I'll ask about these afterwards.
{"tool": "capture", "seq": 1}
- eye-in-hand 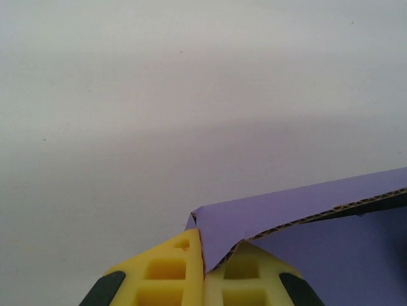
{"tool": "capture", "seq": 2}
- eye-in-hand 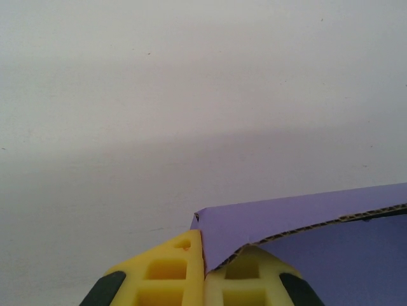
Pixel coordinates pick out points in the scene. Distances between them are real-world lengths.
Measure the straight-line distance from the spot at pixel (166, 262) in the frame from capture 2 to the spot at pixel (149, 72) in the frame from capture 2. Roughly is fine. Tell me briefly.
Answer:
approx 8 in
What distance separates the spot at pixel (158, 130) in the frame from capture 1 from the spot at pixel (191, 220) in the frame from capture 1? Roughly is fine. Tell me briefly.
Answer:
My estimate is 3 in.
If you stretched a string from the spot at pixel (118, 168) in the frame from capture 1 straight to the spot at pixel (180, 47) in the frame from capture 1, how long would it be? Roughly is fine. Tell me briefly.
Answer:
Roughly 5 in.
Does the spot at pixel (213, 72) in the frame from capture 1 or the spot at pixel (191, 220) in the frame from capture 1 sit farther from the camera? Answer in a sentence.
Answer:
The more distant is the spot at pixel (213, 72) in the frame from capture 1.
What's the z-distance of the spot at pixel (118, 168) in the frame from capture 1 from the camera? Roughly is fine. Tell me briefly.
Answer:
About 8 in from the camera.
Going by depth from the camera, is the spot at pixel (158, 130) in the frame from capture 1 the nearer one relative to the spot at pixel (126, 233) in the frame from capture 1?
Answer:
no
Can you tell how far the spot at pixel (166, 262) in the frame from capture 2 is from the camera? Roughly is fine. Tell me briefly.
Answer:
3 in or so.
